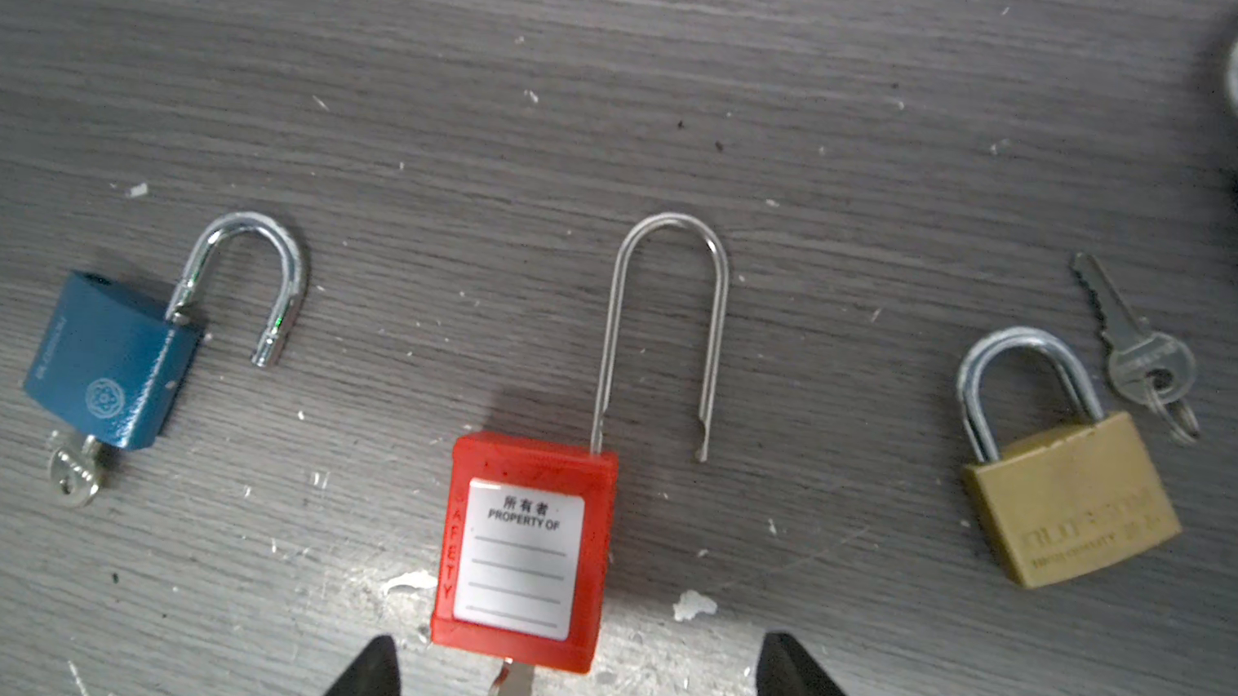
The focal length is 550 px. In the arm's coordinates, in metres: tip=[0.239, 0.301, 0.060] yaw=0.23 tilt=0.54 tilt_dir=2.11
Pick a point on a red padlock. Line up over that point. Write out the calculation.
Red padlock: pixel (529, 522)
Going straight down, the gripper lands at: (601, 598)
Offset right in the picture: about -0.016 m
Offset up in the picture: about 0.015 m
Picture right, in the arm's axes = (cos(yaw), sin(yaw)) = (cos(0.23), sin(0.23)) = (0.974, 0.228)
Picture up, in the arm's axes = (-sin(yaw), cos(yaw)) = (-0.228, 0.974)
Move = offset right * picture right + offset up * picture up = -0.016 * (0.974, 0.228) + 0.015 * (-0.228, 0.974) = (-0.019, 0.011) m
Target = tip + move = (0.239, 0.301) + (-0.019, 0.011) = (0.220, 0.312) m
Distance to move = sqrt((-0.019)^2 + 0.011^2) = 0.022 m
Lined up before moving (within 0.02 m)? 0.022 >= 0.02, so no
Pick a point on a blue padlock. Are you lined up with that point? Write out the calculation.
Blue padlock: pixel (121, 342)
Going straight down, the gripper lands at: (601, 598)
Offset right in the picture: about -0.130 m
Offset up in the picture: about 0.056 m
Picture right, in the arm's axes = (cos(yaw), sin(yaw)) = (cos(0.23), sin(0.23)) = (0.974, 0.228)
Picture up, in the arm's axes = (-sin(yaw), cos(yaw)) = (-0.228, 0.974)
Move = offset right * picture right + offset up * picture up = -0.130 * (0.974, 0.228) + 0.056 * (-0.228, 0.974) = (-0.139, 0.025) m
Target = tip + move = (0.239, 0.301) + (-0.139, 0.025) = (0.100, 0.326) m
Distance to move = sqrt((-0.139)^2 + 0.025^2) = 0.141 m
Lined up (within 0.02 m)? 0.141 >= 0.02, so no
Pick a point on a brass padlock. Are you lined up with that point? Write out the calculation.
Brass padlock: pixel (1072, 498)
Going straight down, the gripper lands at: (601, 598)
Offset right in the picture: about 0.104 m
Offset up in the picture: about 0.020 m
Picture right, in the arm's axes = (cos(yaw), sin(yaw)) = (cos(0.23), sin(0.23)) = (0.974, 0.228)
Picture up, in the arm's axes = (-sin(yaw), cos(yaw)) = (-0.228, 0.974)
Move = offset right * picture right + offset up * picture up = 0.104 * (0.974, 0.228) + 0.020 * (-0.228, 0.974) = (0.097, 0.043) m
Target = tip + move = (0.239, 0.301) + (0.097, 0.043) = (0.336, 0.344) m
Distance to move = sqrt(0.097^2 + 0.043^2) = 0.106 m
Lined up (within 0.02 m)? 0.106 >= 0.02, so no
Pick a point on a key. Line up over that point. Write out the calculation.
Key: pixel (1149, 356)
Going straight down, the gripper lands at: (601, 598)
Offset right in the picture: about 0.126 m
Offset up in the picture: about 0.050 m
Picture right, in the arm's axes = (cos(yaw), sin(yaw)) = (cos(0.23), sin(0.23)) = (0.974, 0.228)
Picture up, in the arm's axes = (-sin(yaw), cos(yaw)) = (-0.228, 0.974)
Move = offset right * picture right + offset up * picture up = 0.126 * (0.974, 0.228) + 0.050 * (-0.228, 0.974) = (0.111, 0.077) m
Target = tip + move = (0.239, 0.301) + (0.111, 0.077) = (0.350, 0.378) m
Distance to move = sqrt(0.111^2 + 0.077^2) = 0.135 m
Lined up before moving (within 0.02 m)? 0.135 >= 0.02, so no
